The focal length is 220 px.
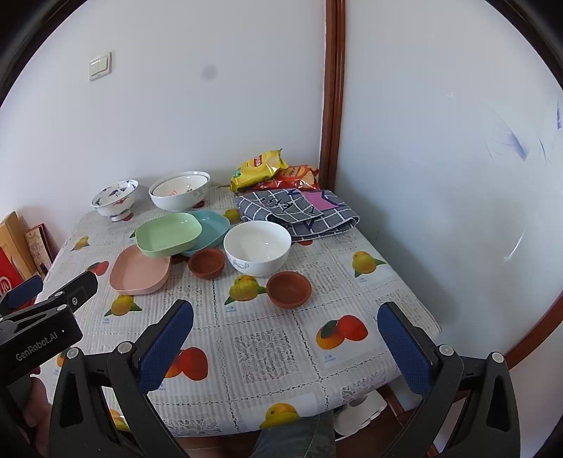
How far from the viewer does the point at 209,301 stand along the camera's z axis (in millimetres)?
343

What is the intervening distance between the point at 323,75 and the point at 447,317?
85.4 centimetres

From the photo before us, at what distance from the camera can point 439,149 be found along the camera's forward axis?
0.361m

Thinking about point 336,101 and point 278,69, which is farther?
point 336,101

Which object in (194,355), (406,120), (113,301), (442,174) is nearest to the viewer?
(194,355)

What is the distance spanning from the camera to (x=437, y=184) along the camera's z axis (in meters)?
0.392

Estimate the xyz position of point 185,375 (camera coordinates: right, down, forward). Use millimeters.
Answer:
(-140, 187, 235)

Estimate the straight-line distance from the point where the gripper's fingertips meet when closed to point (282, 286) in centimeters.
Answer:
22.6

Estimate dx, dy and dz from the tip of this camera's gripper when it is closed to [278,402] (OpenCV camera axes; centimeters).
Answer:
(-1.0, 16.9, 9.1)

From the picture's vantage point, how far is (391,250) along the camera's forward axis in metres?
0.588

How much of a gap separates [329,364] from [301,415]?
0.084 meters

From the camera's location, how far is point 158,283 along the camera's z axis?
0.332m

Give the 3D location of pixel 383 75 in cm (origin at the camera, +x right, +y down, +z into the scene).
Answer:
(27.1, -45.9, 43.2)

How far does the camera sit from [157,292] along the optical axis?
13.56 inches

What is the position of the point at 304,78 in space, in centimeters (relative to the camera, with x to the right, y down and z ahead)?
(6.6, -56.8, 60.6)

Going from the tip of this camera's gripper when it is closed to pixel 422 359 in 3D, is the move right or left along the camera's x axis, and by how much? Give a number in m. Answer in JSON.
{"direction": "right", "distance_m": 0.051}

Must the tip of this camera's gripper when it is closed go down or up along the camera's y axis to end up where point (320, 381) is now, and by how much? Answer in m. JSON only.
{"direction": "down", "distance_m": 0.152}

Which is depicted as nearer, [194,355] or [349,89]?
[194,355]

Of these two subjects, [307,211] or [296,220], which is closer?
[296,220]

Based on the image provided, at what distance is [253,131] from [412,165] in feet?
1.690

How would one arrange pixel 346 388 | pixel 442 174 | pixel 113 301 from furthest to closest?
pixel 442 174, pixel 113 301, pixel 346 388

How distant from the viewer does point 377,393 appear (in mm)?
516

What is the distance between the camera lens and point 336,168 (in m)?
0.788

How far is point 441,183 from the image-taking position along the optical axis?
381mm

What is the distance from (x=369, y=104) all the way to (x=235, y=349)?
0.697 m

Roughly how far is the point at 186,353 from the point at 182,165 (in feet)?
2.022

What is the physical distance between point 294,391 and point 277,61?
0.854 metres
